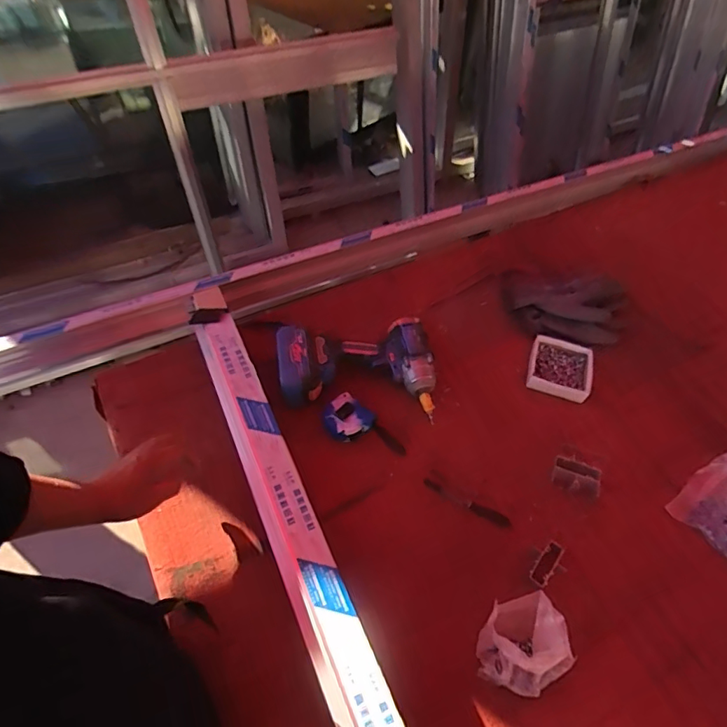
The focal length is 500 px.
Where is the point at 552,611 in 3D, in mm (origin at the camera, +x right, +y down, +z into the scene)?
(233, 304, 610)

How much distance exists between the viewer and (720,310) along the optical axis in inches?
37.50

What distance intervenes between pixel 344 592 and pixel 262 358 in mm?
410

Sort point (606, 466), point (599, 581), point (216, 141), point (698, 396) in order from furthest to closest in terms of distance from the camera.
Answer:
point (216, 141) → point (698, 396) → point (606, 466) → point (599, 581)

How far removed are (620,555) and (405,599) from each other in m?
0.318

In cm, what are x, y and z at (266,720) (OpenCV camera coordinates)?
(-11.7, 43.0, 59.9)

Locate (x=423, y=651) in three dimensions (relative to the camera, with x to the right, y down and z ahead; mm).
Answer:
(72, 347, 600)

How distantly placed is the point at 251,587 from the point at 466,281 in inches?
26.01

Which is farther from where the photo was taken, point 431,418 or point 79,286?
point 79,286

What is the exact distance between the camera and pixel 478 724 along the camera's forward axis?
0.576 m

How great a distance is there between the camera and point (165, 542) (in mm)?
678

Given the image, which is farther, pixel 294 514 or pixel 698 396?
pixel 698 396

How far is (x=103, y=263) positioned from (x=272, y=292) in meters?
1.174

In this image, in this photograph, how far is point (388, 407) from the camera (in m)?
0.802

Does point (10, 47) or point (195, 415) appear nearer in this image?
point (195, 415)

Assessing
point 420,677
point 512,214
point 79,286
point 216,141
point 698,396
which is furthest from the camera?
point 216,141

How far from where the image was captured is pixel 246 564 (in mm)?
668

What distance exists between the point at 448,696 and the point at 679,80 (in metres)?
2.272

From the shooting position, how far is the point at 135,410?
0.787 metres

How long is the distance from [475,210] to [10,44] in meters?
2.045

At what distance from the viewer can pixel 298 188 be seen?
88.77 inches

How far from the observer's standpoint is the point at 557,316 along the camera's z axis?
36.23 inches

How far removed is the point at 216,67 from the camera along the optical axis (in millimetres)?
1352
